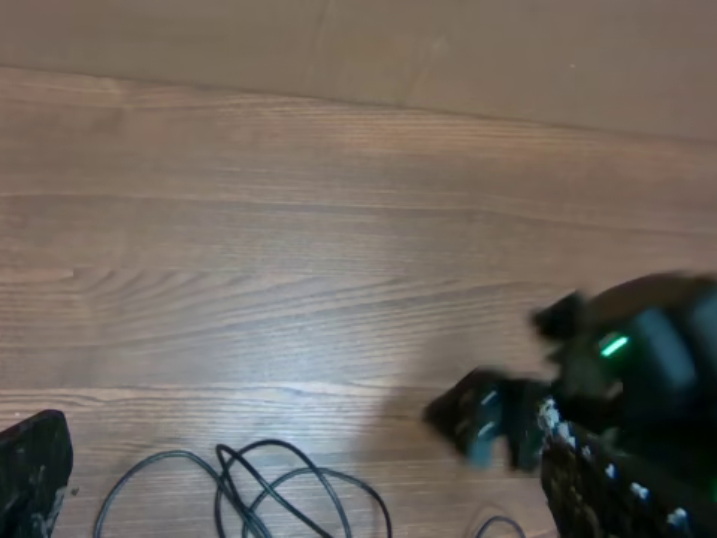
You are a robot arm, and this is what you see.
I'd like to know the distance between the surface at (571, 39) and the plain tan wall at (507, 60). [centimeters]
7.5
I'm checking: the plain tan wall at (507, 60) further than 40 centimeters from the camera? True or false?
true
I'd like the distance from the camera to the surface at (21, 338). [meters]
0.445
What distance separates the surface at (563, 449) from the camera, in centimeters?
9.3
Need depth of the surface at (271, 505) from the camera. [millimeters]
463
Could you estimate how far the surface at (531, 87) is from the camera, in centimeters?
68.9
